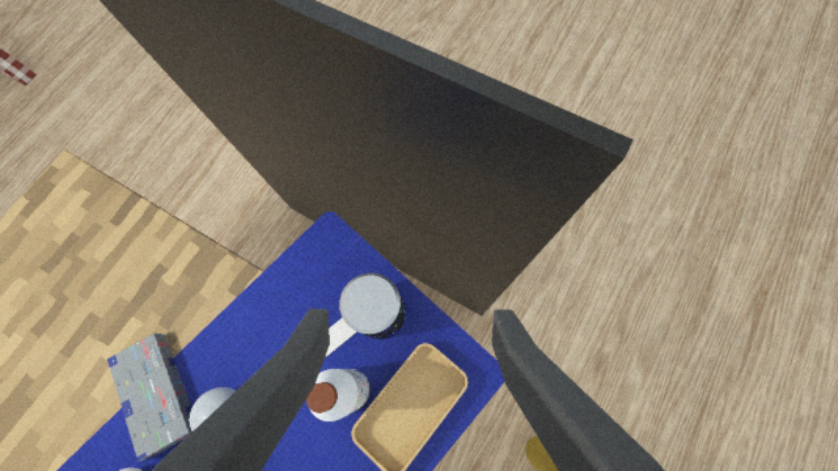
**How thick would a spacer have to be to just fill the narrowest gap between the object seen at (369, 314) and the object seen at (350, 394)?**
1.9 in

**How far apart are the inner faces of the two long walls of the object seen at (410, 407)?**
3.0 in

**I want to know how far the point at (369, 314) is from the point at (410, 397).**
6.0 in

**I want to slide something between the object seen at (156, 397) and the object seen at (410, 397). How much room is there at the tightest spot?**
8.4 in

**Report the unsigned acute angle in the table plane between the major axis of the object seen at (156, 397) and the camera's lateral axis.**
60°

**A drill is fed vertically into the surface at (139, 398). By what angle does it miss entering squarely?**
0°

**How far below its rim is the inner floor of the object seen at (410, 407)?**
0.8 in

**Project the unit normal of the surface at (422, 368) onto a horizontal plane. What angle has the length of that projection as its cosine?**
90°

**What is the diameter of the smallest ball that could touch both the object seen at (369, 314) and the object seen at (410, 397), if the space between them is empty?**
1.4 in

